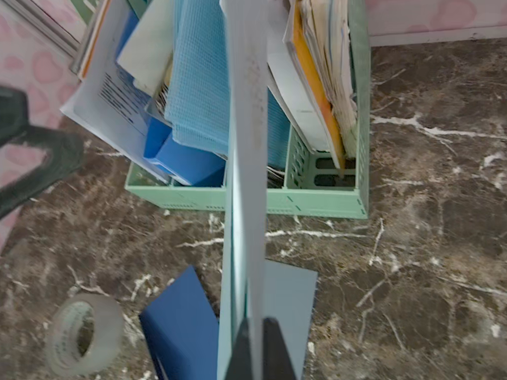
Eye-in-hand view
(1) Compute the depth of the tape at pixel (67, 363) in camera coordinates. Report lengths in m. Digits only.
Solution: 0.472
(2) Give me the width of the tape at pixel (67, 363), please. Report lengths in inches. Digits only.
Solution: 4.3
